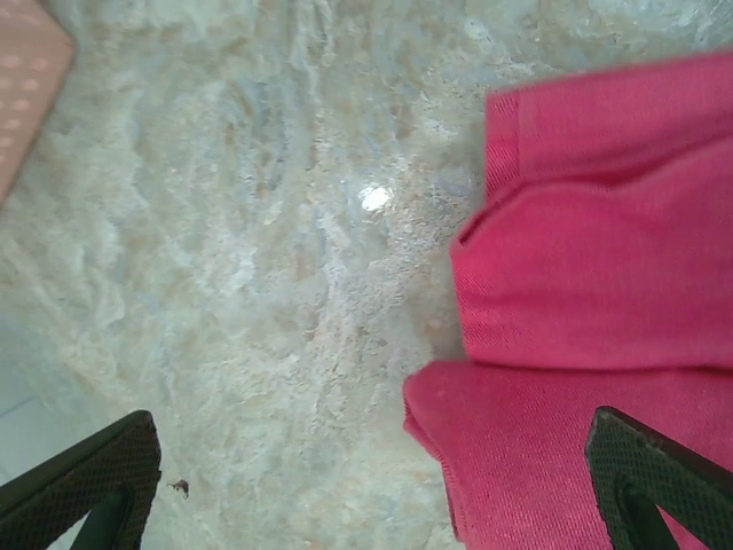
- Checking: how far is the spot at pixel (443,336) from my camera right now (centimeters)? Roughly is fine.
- Around 25 centimeters
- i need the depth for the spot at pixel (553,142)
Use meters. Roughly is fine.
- Around 0.18 meters
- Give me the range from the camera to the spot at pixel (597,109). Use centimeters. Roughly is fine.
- Around 17 centimeters
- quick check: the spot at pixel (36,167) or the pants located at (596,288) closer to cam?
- The pants located at (596,288)
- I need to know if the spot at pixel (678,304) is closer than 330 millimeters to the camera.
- Yep
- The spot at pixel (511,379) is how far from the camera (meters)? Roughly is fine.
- Around 0.20 meters
